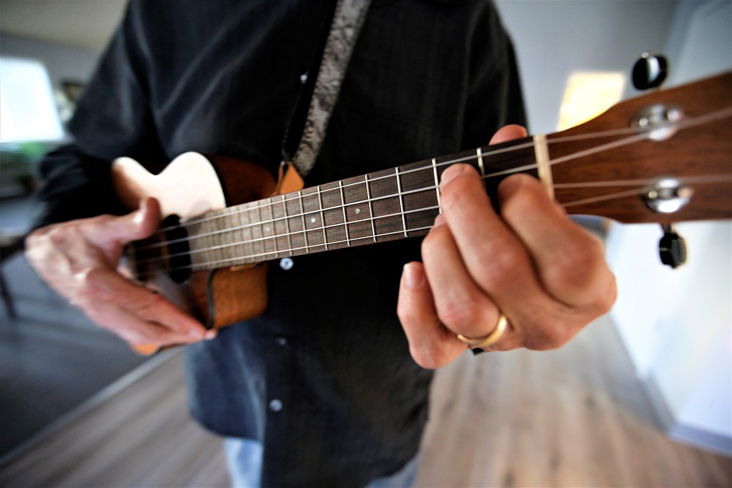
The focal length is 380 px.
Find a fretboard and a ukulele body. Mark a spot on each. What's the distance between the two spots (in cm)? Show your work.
Fretboard: at (341, 212), depth ~ 21.9 cm
Ukulele body: at (193, 202), depth ~ 32.9 cm
Gap across the image ~ 13.6 cm
Depth gap = 32.9 - 21.9 = 11.0 cm
Straight-line distance = sqrt(gap across the image**2 + depth gap**2) = sqrt(13.6**2 + 11.0**2) = 17.5 cm
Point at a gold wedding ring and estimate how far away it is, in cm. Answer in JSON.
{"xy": [488, 337], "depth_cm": 18.4}
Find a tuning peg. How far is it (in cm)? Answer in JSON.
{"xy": [672, 247], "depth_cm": 15.6}
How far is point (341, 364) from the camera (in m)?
0.327
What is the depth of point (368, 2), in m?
0.305
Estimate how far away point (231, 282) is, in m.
0.304
